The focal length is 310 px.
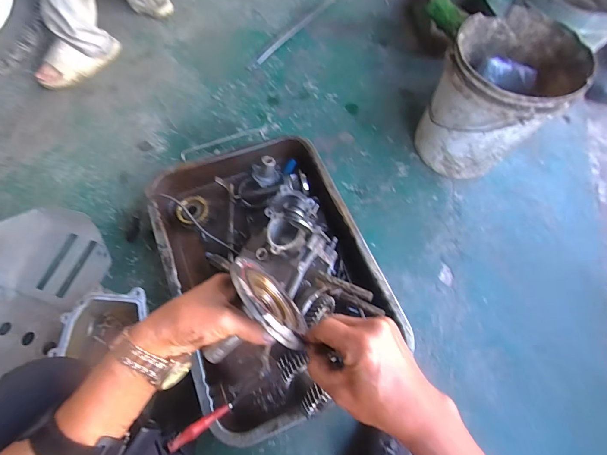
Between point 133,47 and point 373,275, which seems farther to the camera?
point 133,47

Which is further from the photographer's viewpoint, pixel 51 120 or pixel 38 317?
pixel 51 120

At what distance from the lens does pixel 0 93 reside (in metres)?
0.931

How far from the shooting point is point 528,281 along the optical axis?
81.6cm

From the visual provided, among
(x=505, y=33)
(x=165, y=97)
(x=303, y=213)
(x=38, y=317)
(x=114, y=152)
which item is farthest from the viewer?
(x=165, y=97)

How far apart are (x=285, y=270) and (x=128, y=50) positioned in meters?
0.990

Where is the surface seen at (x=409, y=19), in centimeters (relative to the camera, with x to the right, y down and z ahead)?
(36.7, -72.4, 111.9)

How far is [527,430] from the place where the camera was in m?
0.725

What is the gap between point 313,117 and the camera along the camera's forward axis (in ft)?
3.327

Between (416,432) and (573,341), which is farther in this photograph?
(573,341)

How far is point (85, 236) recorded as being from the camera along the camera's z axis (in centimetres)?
76.0

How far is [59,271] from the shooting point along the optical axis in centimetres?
73.5

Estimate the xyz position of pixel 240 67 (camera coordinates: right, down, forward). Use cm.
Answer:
(-21.6, -54.3, 105.8)

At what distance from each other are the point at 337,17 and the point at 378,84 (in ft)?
1.145

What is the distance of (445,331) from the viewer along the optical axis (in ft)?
2.509

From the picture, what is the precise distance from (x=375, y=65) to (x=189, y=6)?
0.732 metres

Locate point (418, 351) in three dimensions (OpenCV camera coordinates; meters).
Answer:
(0.269, 0.293, 0.746)

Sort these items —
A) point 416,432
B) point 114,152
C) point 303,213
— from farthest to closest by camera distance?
point 114,152 > point 303,213 > point 416,432

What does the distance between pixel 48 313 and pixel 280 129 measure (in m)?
0.771

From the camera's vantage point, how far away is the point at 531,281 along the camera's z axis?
32.02 inches

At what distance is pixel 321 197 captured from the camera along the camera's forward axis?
2.642 feet

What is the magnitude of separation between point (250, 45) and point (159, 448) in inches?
46.02

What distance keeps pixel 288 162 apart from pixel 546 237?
73.2 cm
